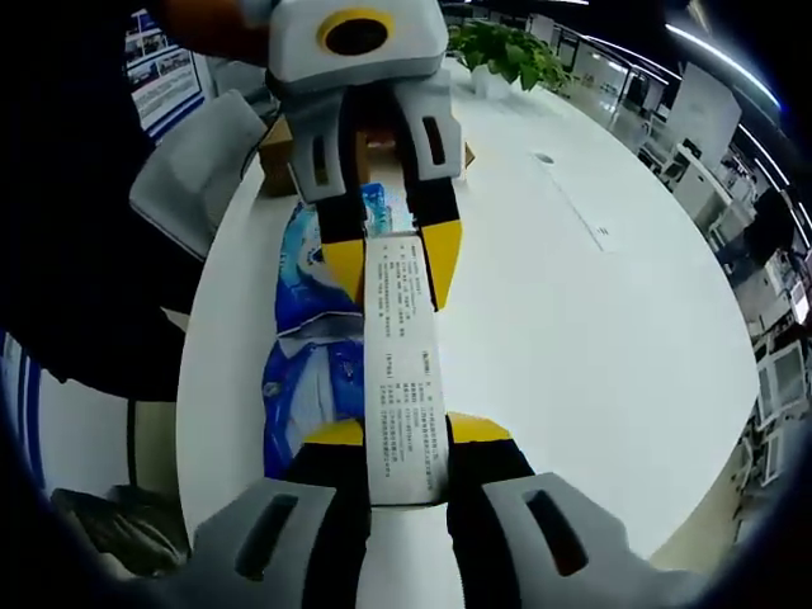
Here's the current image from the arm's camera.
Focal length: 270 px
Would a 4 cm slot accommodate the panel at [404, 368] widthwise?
Yes.
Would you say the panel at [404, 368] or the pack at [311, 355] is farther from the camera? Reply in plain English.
The pack, by depth.
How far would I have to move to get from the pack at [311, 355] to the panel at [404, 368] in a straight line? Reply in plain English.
My estimate is 10.9 cm.
